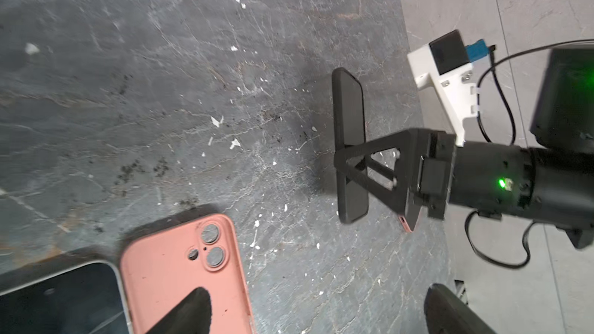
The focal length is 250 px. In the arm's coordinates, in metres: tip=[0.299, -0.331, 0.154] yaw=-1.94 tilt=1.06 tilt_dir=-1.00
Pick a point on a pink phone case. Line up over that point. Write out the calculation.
Pink phone case: pixel (162, 274)
Spot straight below the gripper: (185, 279)
Error right in the picture: about -0.017 m
Error up in the picture: about 0.004 m
Picture right, in the arm's axes = (cos(yaw), sin(yaw)) = (cos(-1.94), sin(-1.94)) = (-0.361, -0.933)
Picture up, in the arm's axes = (-sin(yaw), cos(yaw)) = (0.933, -0.361)
Move = error right * picture right + error up * picture up = -0.017 * (-0.361, -0.933) + 0.004 * (0.933, -0.361) = (0.010, 0.014) m
Target = tip + move = (0.299, -0.331) + (0.010, 0.014) = (0.309, -0.317) m
Distance to move = sqrt(0.010^2 + 0.014^2) = 0.017 m
Lined up already (within 0.02 m)? 0.017 < 0.02, so yes
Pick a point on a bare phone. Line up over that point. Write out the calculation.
Bare phone: pixel (351, 101)
Spot straight below the gripper: (185, 279)
Error right in the picture: about 0.112 m
Error up in the picture: about 0.156 m
Picture right, in the arm's axes = (cos(yaw), sin(yaw)) = (cos(-1.94), sin(-1.94)) = (-0.361, -0.933)
Picture up, in the arm's axes = (-sin(yaw), cos(yaw)) = (0.933, -0.361)
Move = error right * picture right + error up * picture up = 0.112 * (-0.361, -0.933) + 0.156 * (0.933, -0.361) = (0.105, -0.161) m
Target = tip + move = (0.299, -0.331) + (0.105, -0.161) = (0.404, -0.492) m
Distance to move = sqrt(0.105^2 + (-0.161)^2) = 0.192 m
Lined up already (within 0.02 m)? 0.192 >= 0.02, so no
